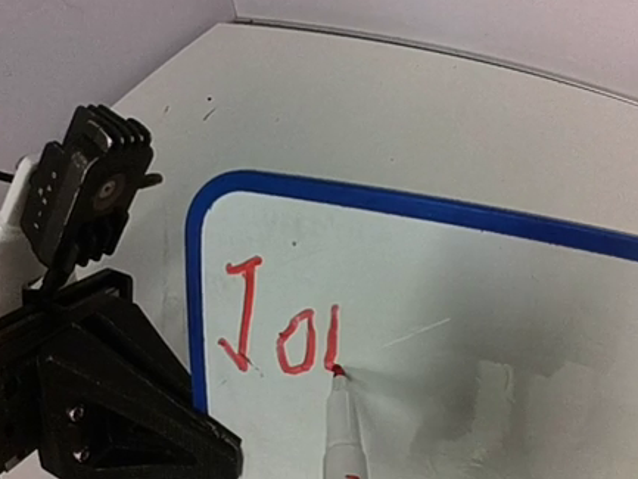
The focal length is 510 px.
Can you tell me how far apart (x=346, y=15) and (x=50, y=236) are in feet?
1.911

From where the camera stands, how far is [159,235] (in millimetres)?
422

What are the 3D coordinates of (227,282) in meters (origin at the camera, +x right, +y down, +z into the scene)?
(-0.026, 0.012, 0.142)

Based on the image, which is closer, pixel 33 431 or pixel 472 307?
pixel 472 307

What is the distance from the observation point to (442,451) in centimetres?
13.3

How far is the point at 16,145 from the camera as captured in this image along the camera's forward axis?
1.676ft

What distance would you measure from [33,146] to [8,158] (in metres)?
0.036

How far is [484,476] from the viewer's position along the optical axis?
131 millimetres

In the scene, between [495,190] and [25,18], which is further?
[25,18]

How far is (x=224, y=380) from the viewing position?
0.506 ft

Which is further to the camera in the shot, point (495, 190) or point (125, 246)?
point (125, 246)

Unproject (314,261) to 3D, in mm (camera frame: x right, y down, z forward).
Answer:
(-1, 6, 130)

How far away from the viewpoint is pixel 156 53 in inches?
25.53

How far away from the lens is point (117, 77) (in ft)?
1.987

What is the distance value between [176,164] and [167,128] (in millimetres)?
70

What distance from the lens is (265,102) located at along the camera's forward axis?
1.728ft

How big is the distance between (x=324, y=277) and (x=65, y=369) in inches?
3.73

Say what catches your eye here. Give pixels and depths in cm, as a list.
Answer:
- marker [346,469]: 9.2 cm
- whiteboard [563,344]: 11.1 cm
